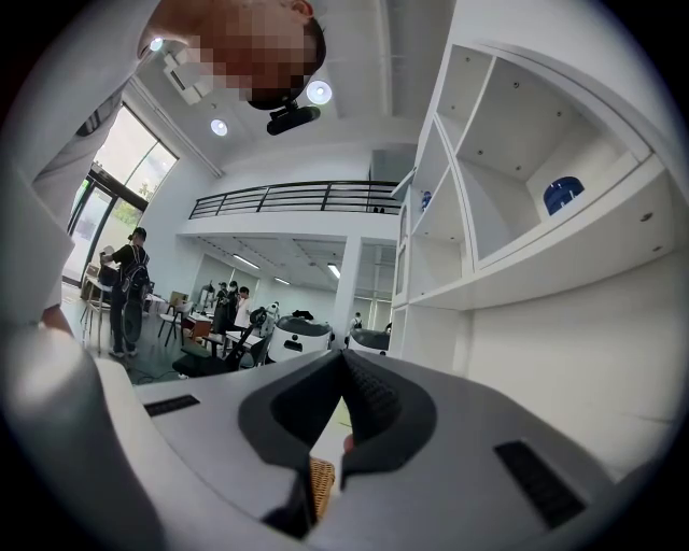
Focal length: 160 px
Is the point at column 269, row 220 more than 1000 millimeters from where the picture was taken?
yes

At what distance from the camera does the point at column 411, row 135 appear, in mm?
2845 millimeters from the camera.

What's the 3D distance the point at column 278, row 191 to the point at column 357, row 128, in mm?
Around 2382 millimeters, point to point.

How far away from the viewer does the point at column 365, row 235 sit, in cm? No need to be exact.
Its depth is about 231 centimeters.

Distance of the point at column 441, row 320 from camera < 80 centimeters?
yes

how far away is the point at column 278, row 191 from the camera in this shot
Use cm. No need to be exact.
Looks like 311 centimeters.

